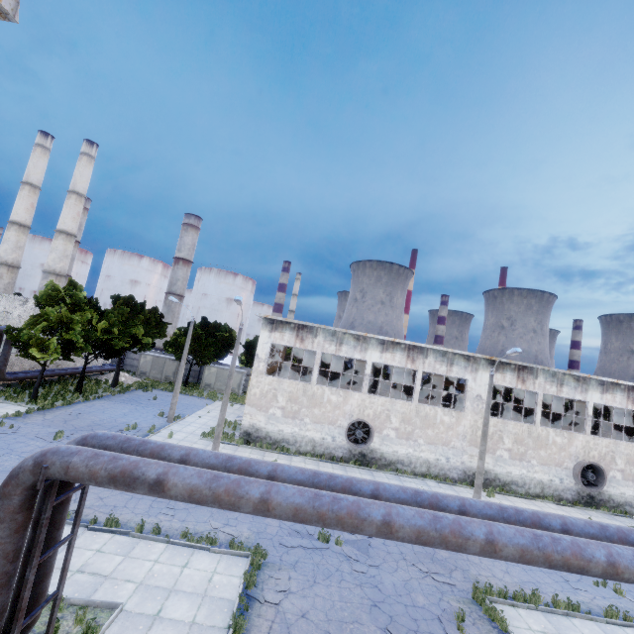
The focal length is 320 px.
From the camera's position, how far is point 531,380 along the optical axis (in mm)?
25406

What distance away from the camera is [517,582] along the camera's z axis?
1328 centimetres

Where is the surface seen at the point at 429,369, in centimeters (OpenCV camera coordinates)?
(898, 415, 2531)

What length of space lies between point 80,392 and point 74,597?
85.4 feet

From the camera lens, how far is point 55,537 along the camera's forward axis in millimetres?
6570

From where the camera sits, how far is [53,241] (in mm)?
45938

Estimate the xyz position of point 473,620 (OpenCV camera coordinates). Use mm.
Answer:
(5283, 10282, 10734)

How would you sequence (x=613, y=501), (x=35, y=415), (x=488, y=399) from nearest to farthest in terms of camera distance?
(x=488, y=399) → (x=35, y=415) → (x=613, y=501)

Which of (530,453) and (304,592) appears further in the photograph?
(530,453)

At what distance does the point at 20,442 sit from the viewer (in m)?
17.7

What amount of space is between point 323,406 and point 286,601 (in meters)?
14.9

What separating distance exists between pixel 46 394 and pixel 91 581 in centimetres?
2417

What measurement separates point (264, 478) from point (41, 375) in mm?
28068

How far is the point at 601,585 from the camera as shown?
1414 cm

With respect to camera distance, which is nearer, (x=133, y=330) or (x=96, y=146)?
(x=133, y=330)

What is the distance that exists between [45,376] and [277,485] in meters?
35.5

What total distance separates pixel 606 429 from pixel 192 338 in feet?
187

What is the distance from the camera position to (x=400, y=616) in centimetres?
1033

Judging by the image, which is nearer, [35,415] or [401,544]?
[401,544]

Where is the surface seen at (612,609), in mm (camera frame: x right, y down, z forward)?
(11201, 11088, 12008)

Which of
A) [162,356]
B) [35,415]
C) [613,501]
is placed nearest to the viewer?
[35,415]

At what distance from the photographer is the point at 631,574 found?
18.4 ft

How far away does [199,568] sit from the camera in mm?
10812
